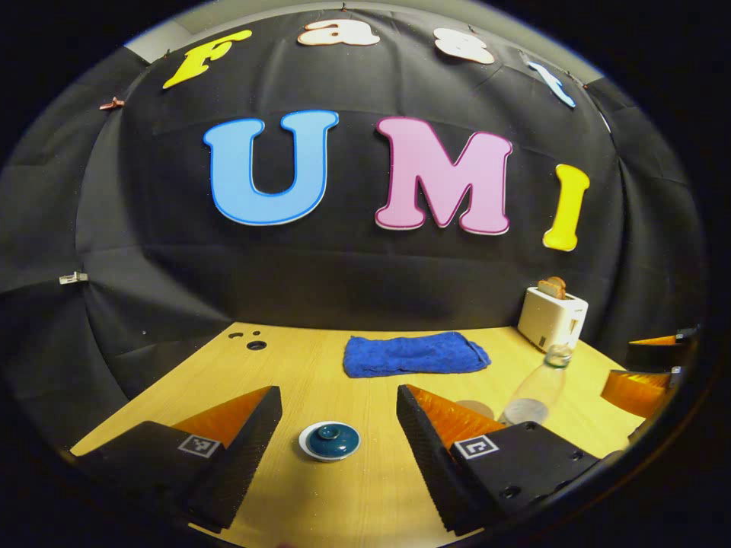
the depth at the point at x=167, y=265?
54.1 cm
How far does the camera sit from the point at x=186, y=173?
44.9 cm
Measure how far the point at x=190, y=337 and the point at x=167, y=265 are from each other.
28.3 cm
